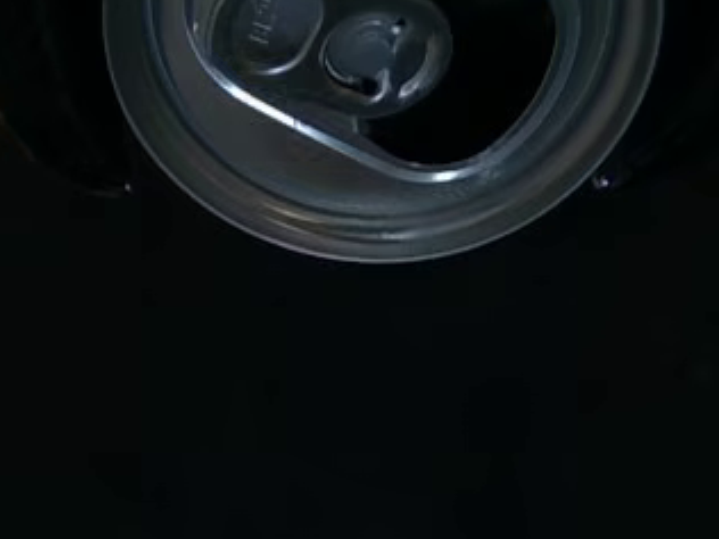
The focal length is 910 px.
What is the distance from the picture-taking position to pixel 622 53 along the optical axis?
8.5 centimetres

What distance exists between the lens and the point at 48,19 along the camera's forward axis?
7.2cm

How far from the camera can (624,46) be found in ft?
0.278

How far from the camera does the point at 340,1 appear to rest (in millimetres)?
82

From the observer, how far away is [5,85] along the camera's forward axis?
0.077 meters

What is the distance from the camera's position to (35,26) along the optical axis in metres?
0.072
